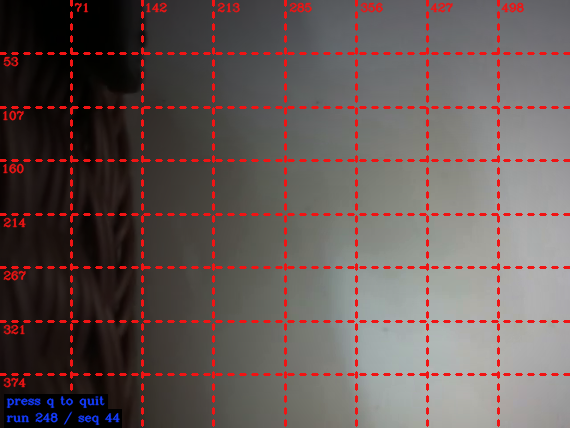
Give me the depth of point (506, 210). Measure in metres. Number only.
0.113
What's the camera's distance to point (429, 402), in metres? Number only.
0.110
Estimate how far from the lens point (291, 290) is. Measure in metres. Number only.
0.124
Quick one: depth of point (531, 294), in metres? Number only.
0.108
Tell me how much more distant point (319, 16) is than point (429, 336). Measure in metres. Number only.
0.024
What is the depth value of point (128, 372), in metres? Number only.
0.128
